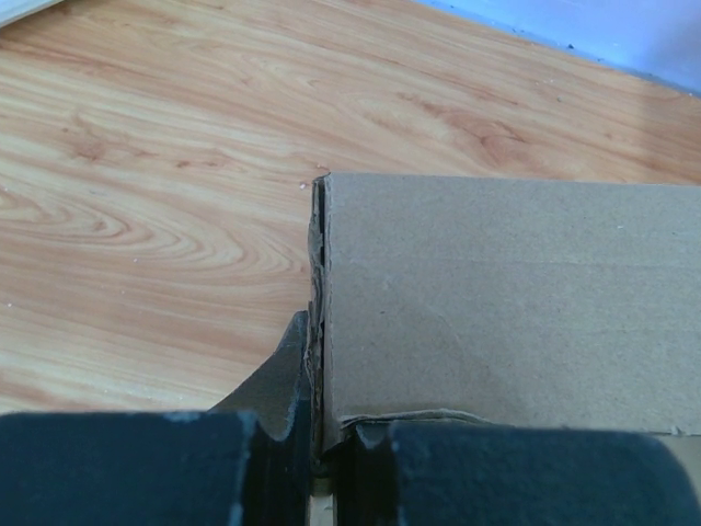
The spot at (627, 204) vs the spot at (139, 363), which is nearer the lens?
Answer: the spot at (627, 204)
Find the depth of the spot at (665, 241). [cm] No need to be exact.
Answer: 10 cm
distance the spot at (627, 204) and the spot at (665, 241)
[cm] No need to be exact.
Answer: 1 cm
what is distance of the spot at (162, 139) to the camera
[cm] No need to be exact.
Answer: 37 cm
Taking depth into account, what's the distance between the spot at (284, 71) and the spot at (23, 220) in cm? No need to be exact.
Answer: 24 cm
Compute the depth of the spot at (284, 71) in camera coordinates. [cm] No need to be exact.
Answer: 42 cm
